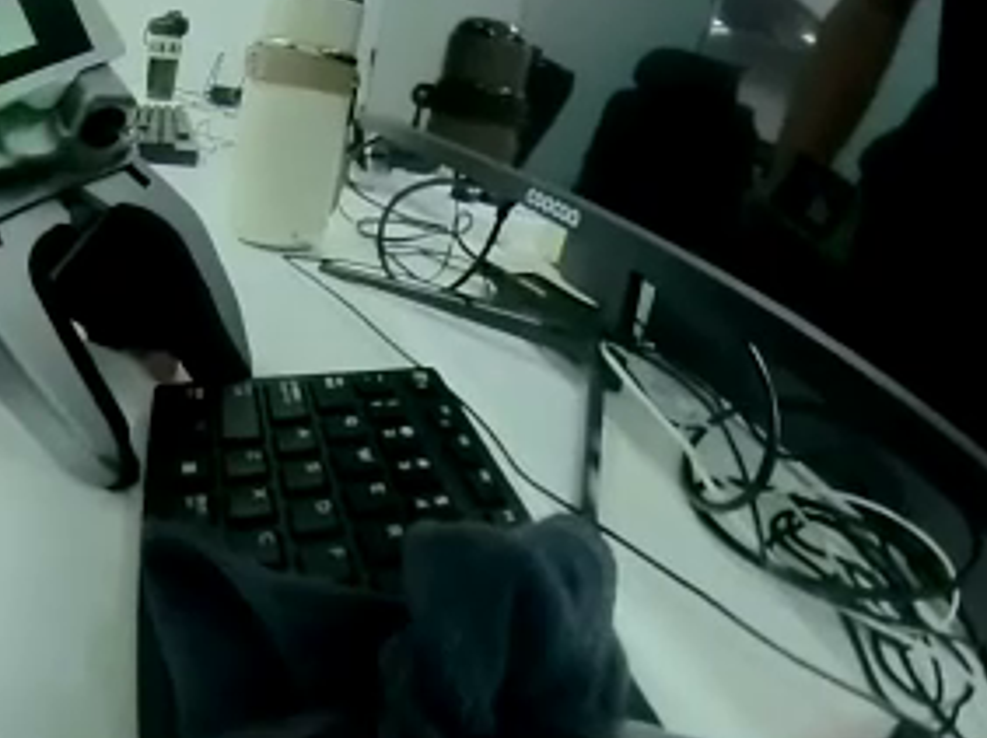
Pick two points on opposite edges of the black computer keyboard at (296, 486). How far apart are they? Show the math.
Real size ≈ 12.4 cm
Edges: (147, 497), (499, 472)
Size in pixels = √((499 - 147)² + (497 - 472)²) = 353 px
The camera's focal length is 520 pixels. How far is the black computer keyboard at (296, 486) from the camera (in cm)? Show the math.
Depth = focal length · real size / size in pixels = 520 · 12.4 / 353 = 18.3 cm
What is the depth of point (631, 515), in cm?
24.4
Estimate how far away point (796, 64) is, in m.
0.138
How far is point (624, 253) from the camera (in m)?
0.219
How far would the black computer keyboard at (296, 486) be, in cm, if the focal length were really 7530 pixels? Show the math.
Depth = focal length · real size / size in pixels = 7530 · 12.4 / 353 = 264.5 cm
